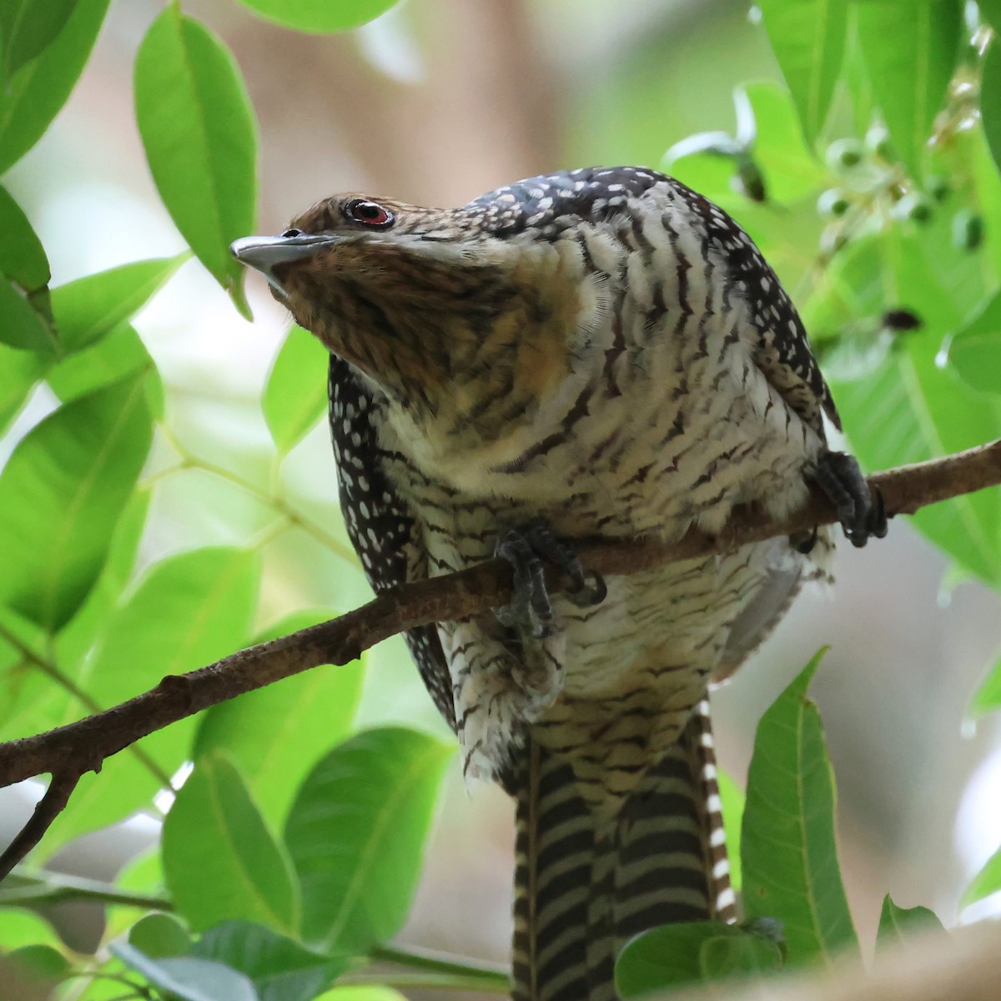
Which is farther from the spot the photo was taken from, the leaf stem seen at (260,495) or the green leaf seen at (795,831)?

leaf stem

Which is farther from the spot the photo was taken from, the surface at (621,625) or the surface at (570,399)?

surface at (621,625)

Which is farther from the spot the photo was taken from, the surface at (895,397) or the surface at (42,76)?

surface at (895,397)

